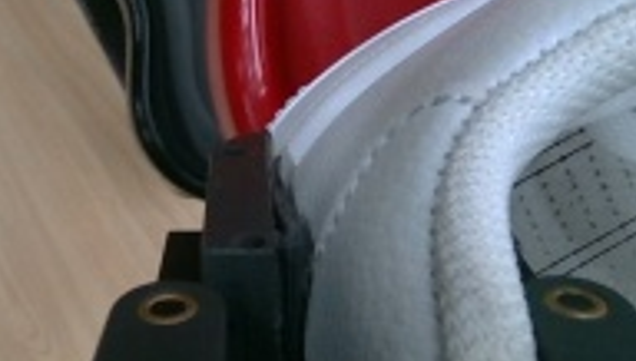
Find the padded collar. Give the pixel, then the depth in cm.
(x=409, y=289), 7.3 centimetres
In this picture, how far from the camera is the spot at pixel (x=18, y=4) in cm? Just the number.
45.6
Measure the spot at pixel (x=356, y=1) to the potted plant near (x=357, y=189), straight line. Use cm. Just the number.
not in frame
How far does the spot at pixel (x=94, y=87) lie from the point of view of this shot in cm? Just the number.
47.6
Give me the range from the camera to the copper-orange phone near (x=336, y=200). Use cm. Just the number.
not in frame
